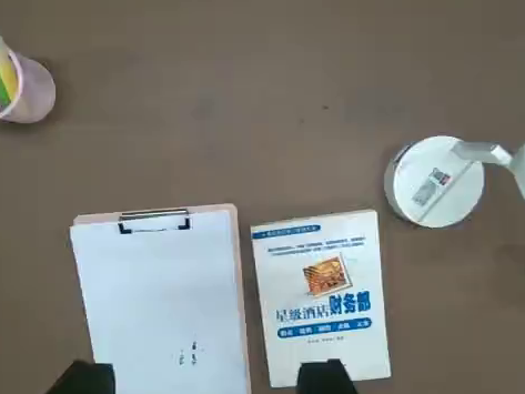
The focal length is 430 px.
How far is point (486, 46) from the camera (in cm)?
54.5
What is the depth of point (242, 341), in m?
0.616
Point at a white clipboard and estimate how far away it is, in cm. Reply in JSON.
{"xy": [160, 274], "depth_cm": 59.5}
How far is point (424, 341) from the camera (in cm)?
62.2
